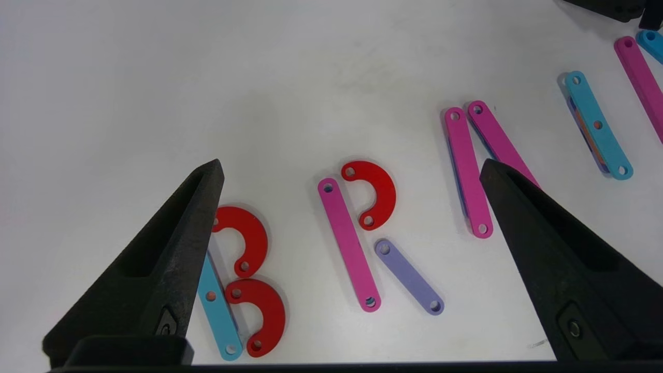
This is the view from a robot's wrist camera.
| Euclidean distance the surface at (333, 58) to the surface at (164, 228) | 29.6 centimetres |
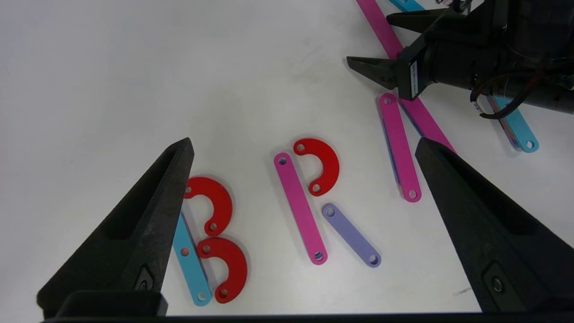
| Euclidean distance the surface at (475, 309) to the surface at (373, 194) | 16.9 centimetres |
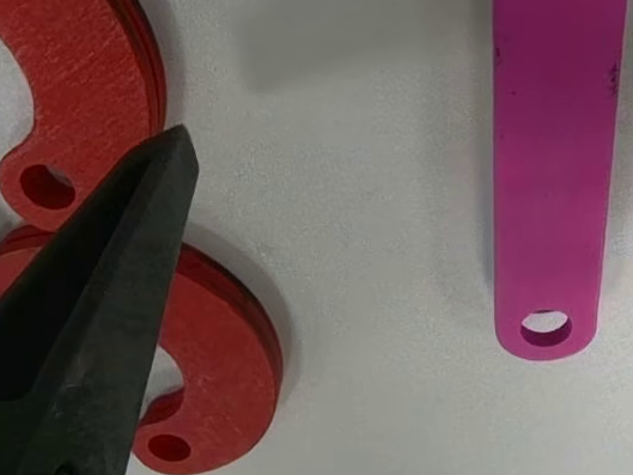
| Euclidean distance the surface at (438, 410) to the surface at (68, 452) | 11.0 centimetres |
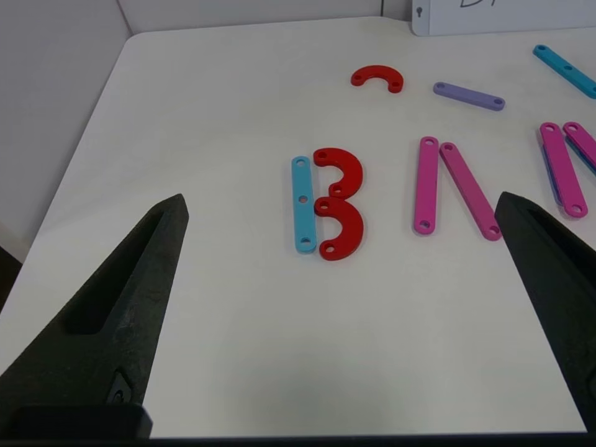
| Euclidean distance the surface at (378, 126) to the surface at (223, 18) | 33.8 centimetres |
